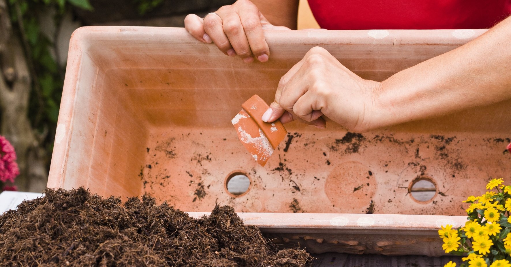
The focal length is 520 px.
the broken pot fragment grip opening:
4.5 cm
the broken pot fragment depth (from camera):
52.7 cm
